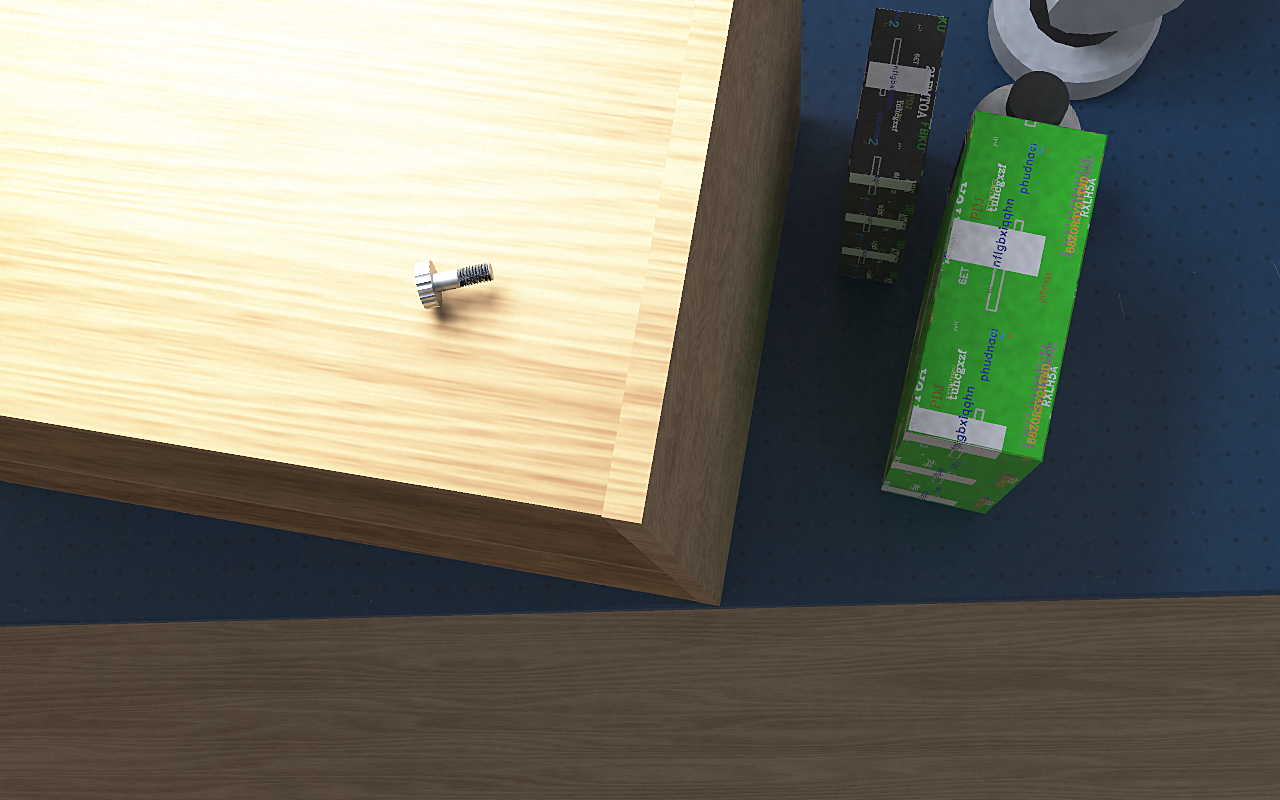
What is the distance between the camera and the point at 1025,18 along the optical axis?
35.34 inches

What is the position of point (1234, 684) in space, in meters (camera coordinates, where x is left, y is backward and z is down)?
(-0.609, -1.520, 0.292)

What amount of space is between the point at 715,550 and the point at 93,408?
0.383 metres

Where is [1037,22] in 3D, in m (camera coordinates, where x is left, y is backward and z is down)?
(-0.239, -0.893, -0.227)

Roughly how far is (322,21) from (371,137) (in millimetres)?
44

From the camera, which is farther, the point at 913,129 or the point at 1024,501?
the point at 1024,501

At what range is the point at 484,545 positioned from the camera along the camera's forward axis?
2.933 feet

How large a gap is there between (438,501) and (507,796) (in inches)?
38.49

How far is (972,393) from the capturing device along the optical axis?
2.236 feet

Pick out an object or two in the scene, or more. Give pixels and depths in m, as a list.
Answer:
- bolt [446,280]: 0.446 m

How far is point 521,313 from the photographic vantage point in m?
0.452

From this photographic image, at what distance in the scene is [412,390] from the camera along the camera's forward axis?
0.451 metres

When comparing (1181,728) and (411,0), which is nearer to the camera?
(411,0)

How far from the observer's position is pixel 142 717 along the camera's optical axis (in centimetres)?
163.1

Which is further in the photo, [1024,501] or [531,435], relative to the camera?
[1024,501]

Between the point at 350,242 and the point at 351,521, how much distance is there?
0.468 m

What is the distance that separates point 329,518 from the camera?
90.7 centimetres

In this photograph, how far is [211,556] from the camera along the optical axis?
36.32 inches
